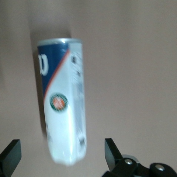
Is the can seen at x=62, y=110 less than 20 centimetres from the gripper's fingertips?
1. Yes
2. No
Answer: 1.
